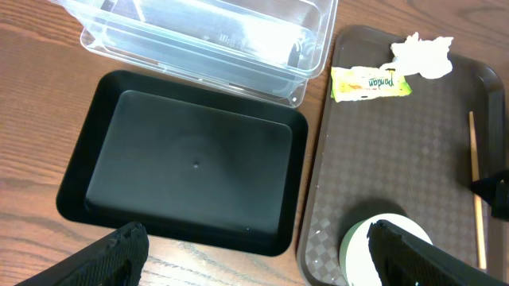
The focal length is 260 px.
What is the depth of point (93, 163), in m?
0.323
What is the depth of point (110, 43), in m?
0.353
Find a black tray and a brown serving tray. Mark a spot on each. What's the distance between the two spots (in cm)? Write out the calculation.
Black tray: pixel (188, 157), depth ≈ 34.5 cm
Brown serving tray: pixel (391, 168), depth ≈ 38.3 cm
Offset in the image plane ≈ 29.3 cm
Depth offset = 38.3 − 34.5 = 3.8 cm
Straight-line distance = √(offset in the image plane² + depth offset²) = √(29.3² + 3.8²) = 29.5 cm
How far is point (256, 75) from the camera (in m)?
0.333
